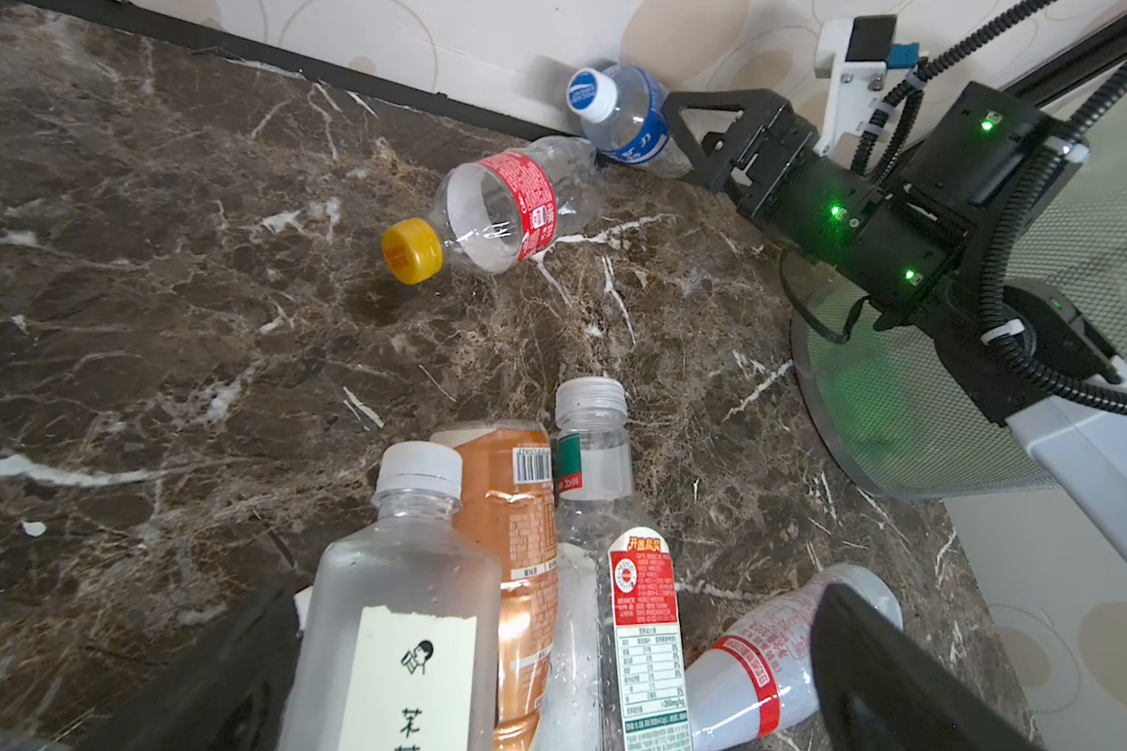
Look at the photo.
Q1. in the photo, does the yellow cap at <410, 241> have to go down or up to get to the frosted white-capped bottle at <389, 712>?
A1. down

Q2. Is the yellow cap at <410, 241> less broad than 0.05 meters? (Y/N)
A2. Y

Q3. If the gripper picked up the frosted white-capped bottle, would it bring it closer to the camera or farther from the camera to place it at the yellow cap at <410, 241>?
A3. farther

